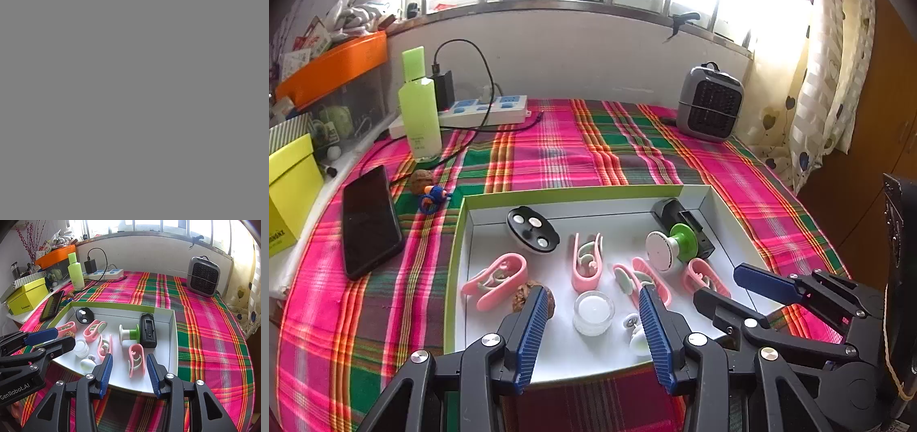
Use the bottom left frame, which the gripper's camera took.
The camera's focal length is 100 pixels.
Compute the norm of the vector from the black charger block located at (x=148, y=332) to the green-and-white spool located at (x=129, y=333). The actual distance between the black charger block located at (x=148, y=332) and the green-and-white spool located at (x=129, y=333) is close to 30 millimeters.
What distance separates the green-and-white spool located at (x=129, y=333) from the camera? The green-and-white spool located at (x=129, y=333) has a depth from the camera of 160 millimeters.
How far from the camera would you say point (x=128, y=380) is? In this image, the depth of point (x=128, y=380) is roughly 132 millimeters.
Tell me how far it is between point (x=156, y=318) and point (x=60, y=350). The distance separating point (x=156, y=318) and point (x=60, y=350) is roughly 174 millimeters.
